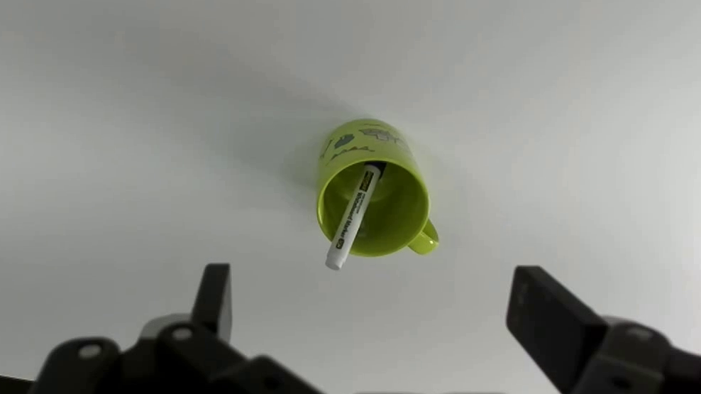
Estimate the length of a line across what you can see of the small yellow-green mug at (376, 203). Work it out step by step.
Physical span ≈ 11.5 cm
Edges: (372, 119), (379, 255)
Apparent span = √((379 − 372)² + (255 − 119)²) = 136 px
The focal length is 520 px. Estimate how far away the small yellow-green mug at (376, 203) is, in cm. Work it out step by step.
Depth = focal length × physical span ÷ apparent span = 520 × 11.5 ÷ 136 = 44.0 cm
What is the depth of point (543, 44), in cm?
41.7
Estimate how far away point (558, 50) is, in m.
0.418
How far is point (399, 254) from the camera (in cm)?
52.0
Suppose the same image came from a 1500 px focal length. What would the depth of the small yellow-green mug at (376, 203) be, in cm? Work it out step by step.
Depth = focal length × physical span ÷ apparent span = 1500 × 11.5 ÷ 136 = 126.8 cm
